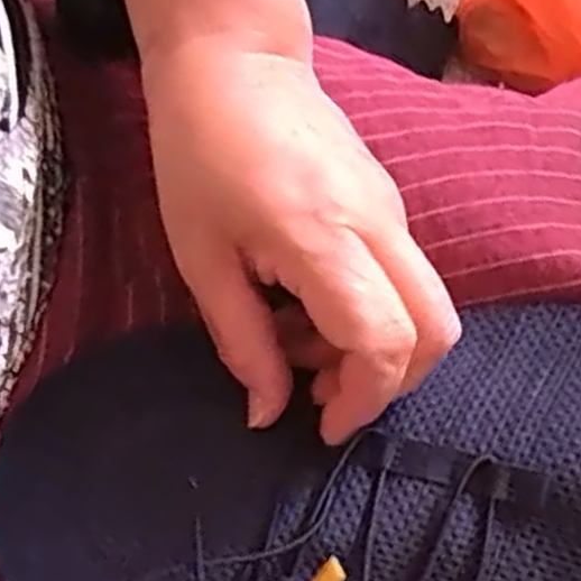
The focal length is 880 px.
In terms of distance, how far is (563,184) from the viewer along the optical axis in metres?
0.34

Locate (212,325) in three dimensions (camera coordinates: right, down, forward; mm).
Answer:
(-25, 13, 300)

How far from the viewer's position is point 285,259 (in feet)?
0.88

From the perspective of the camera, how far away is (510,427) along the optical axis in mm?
289

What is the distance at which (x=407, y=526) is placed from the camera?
0.28 meters

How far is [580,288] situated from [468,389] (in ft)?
0.20

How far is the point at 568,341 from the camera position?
12.15 inches

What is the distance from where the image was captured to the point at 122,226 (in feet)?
1.22

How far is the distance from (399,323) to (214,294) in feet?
0.22

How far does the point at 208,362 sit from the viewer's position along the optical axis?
1.111 ft

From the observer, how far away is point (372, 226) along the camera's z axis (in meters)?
0.27

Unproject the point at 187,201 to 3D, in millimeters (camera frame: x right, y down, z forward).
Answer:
(-32, -28, 290)

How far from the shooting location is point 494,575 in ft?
0.92

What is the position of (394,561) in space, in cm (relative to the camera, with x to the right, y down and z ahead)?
(3.5, 9.0, 28.5)
